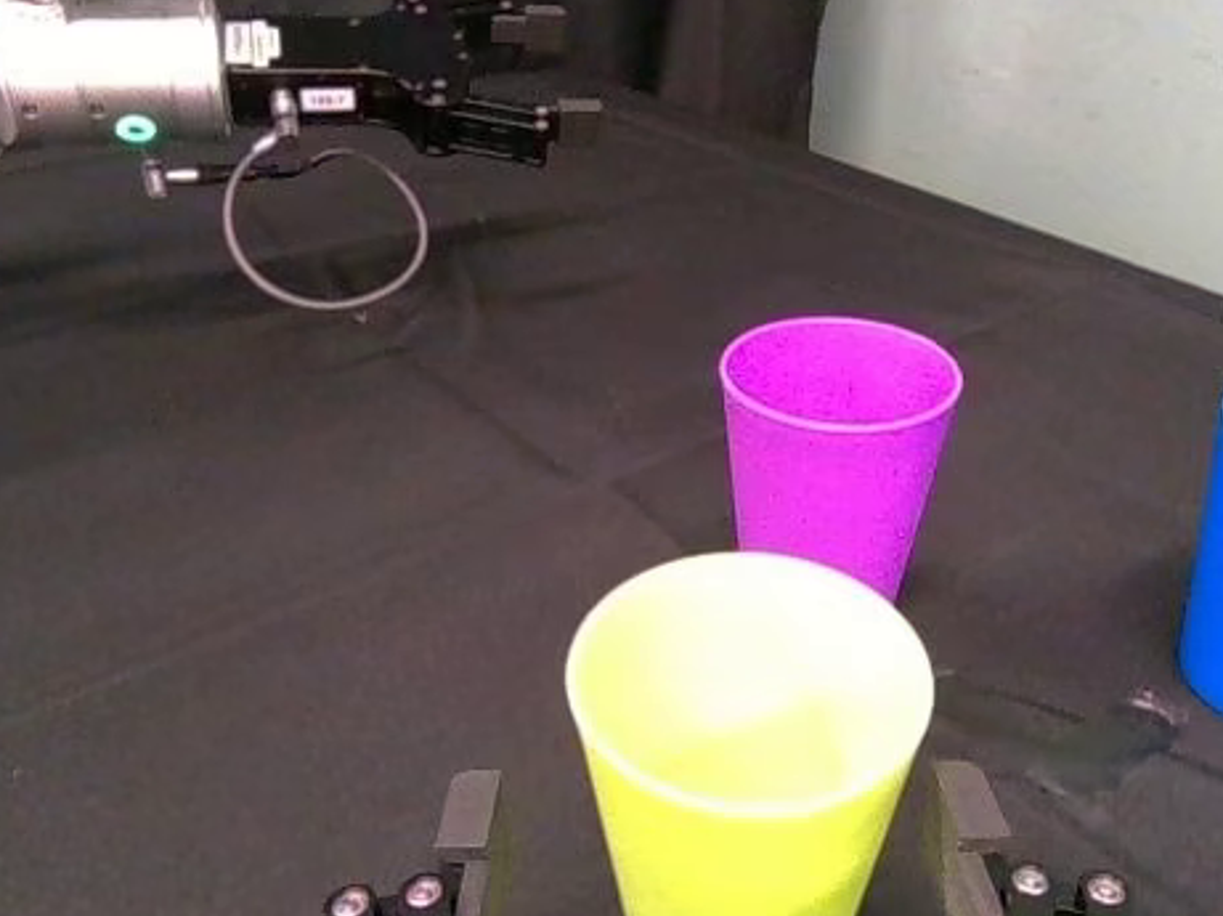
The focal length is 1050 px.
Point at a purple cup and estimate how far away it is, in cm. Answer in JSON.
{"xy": [842, 404], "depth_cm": 31.3}
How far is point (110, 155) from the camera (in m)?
0.720
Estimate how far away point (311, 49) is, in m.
0.420
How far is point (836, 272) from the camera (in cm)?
54.1
